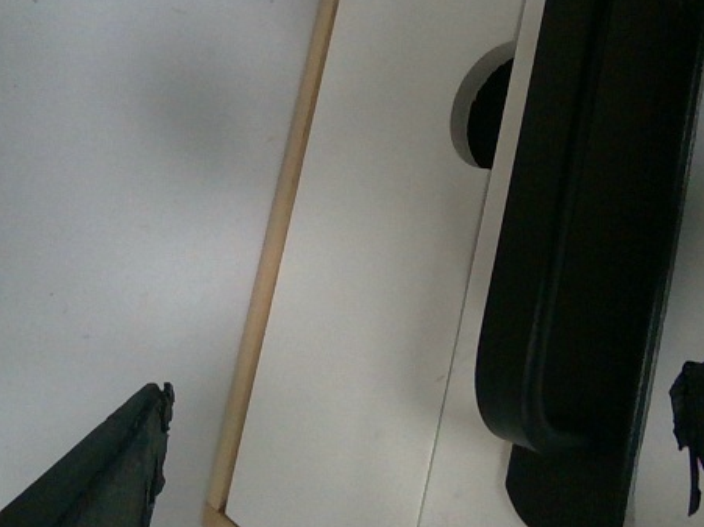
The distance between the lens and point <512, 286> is 0.123 m.
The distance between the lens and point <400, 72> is 0.227 m.
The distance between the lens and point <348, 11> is 0.263 m.
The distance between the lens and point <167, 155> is 0.253 m.
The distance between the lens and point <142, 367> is 0.252 m.
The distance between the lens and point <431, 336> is 0.185 m.
